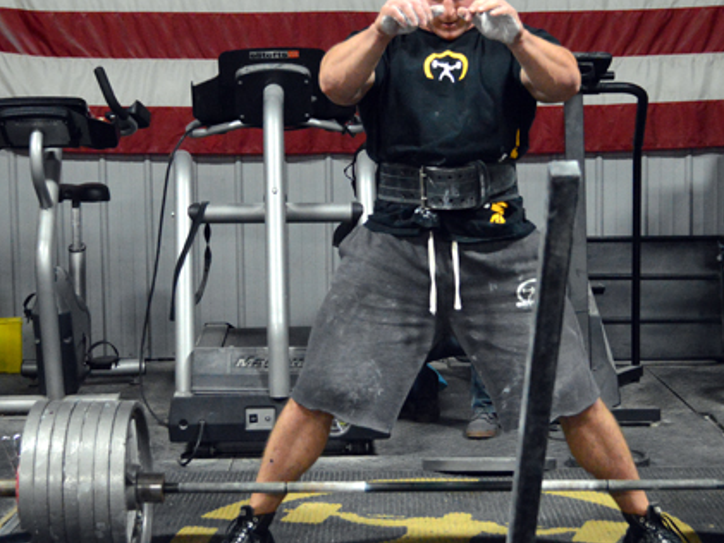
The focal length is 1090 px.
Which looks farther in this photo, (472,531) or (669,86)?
(669,86)

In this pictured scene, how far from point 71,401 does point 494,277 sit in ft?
3.55

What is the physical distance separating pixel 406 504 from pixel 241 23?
8.68 ft

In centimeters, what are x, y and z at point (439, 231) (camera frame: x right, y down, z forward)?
(18, -10, 256)

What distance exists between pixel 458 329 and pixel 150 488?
0.81m

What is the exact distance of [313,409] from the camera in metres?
2.56

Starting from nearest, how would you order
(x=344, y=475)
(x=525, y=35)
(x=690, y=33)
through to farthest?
1. (x=525, y=35)
2. (x=344, y=475)
3. (x=690, y=33)

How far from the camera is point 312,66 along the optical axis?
143 inches

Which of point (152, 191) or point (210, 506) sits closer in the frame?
point (210, 506)

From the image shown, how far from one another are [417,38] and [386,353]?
747 millimetres

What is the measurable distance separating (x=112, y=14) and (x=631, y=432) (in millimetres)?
2942

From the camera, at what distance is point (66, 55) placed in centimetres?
500

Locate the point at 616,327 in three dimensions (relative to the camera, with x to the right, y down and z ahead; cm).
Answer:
(118, 26, 501)

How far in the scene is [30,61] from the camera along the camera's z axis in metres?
5.00

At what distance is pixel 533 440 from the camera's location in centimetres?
102

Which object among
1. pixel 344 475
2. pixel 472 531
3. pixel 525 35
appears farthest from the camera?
pixel 344 475

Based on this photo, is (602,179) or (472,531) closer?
(472,531)

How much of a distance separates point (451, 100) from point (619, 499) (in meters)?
1.07

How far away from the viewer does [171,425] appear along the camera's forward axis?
146 inches

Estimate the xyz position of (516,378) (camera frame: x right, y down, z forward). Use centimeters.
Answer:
(36, 25, 251)

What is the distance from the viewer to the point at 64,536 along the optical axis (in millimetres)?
2534

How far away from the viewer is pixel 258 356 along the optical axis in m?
3.94

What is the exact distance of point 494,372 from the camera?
255 cm
